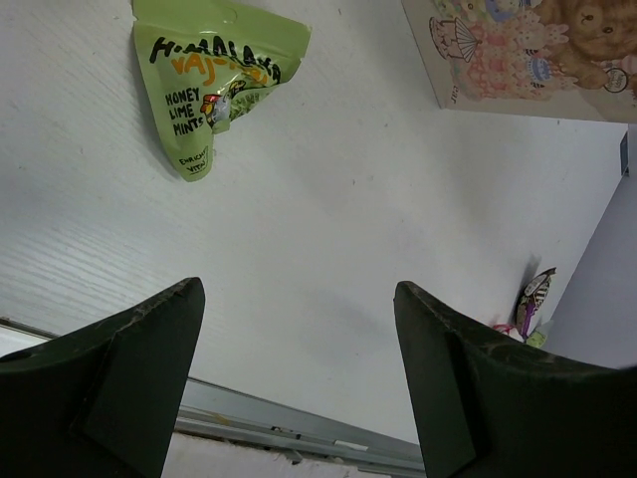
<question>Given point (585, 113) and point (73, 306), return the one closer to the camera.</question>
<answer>point (73, 306)</answer>
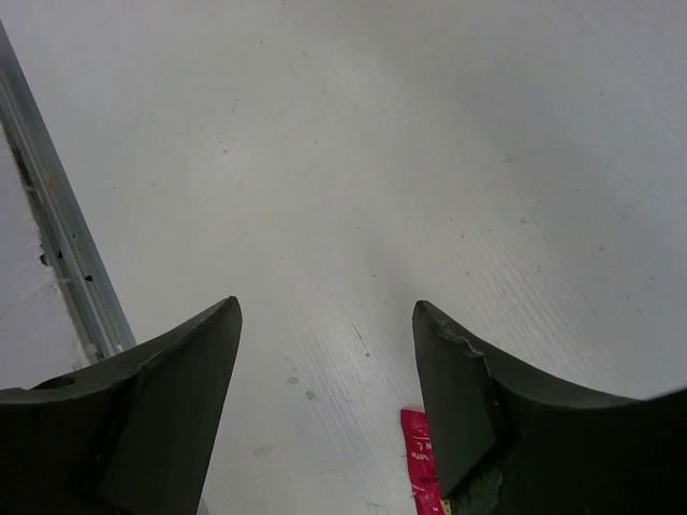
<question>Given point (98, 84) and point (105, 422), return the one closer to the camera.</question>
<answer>point (105, 422)</answer>
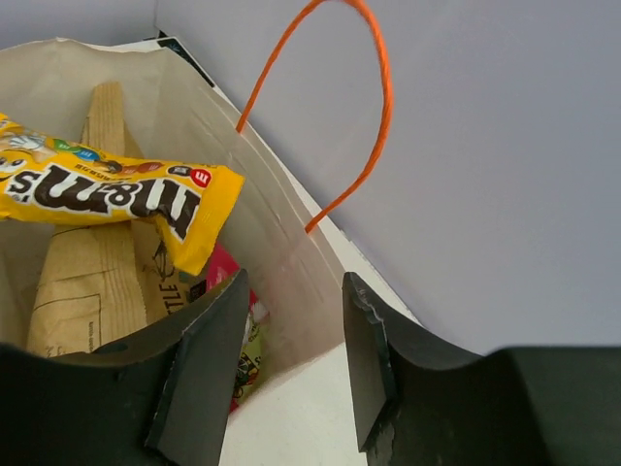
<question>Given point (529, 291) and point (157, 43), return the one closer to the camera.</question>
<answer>point (529, 291)</answer>
